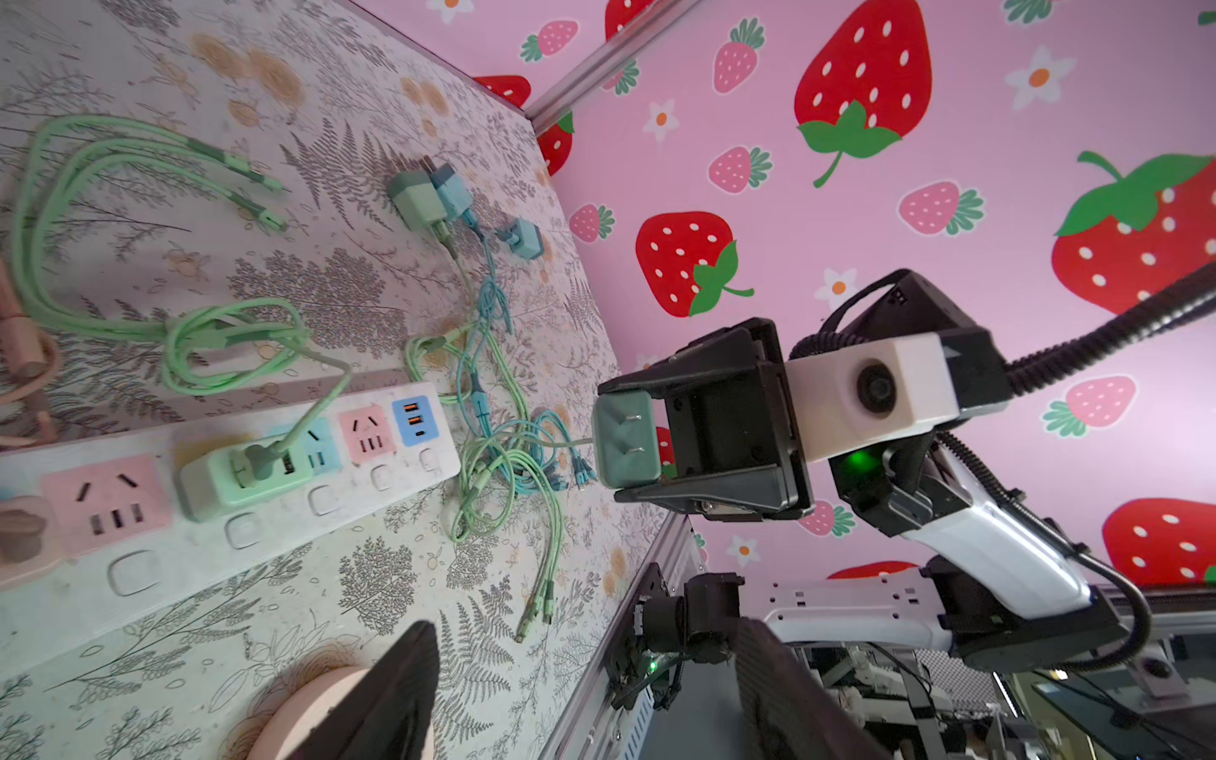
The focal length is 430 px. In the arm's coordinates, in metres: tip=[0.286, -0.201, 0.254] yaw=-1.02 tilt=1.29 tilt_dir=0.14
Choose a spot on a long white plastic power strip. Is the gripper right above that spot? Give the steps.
Long white plastic power strip: pixel (145, 571)
Going straight down, the gripper lands at: (186, 691)
Offset right in the image ≈ -0.043 m
Offset up in the image ≈ 0.041 m
Image right, in the arm's axes = (cos(yaw), sin(yaw)) = (cos(-1.02), sin(-1.02)) = (0.523, -0.852)
Image up, in the arm's axes = (-sin(yaw), cos(yaw)) = (0.852, 0.523)
Move = offset right × image right + offset up × image up = -0.043 × (0.523, -0.852) + 0.041 × (0.852, 0.523) = (0.012, 0.058) m
New position = tip + move = (0.286, -0.201) + (0.012, 0.058) = (0.298, -0.143) m
Length of the move = √(0.012² + 0.058²) = 0.059 m
Lined up (within 0.02 m)? 0.059 ≥ 0.02, so no
